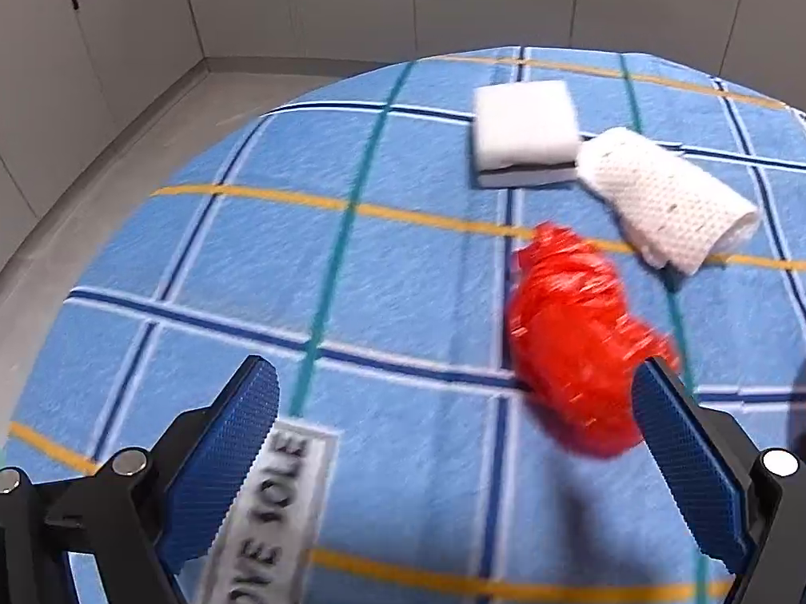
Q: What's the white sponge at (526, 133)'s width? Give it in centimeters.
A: 5.4 centimeters.
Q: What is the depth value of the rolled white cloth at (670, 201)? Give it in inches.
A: 8.5 inches.
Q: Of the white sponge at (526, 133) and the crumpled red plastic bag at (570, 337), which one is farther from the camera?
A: The white sponge.
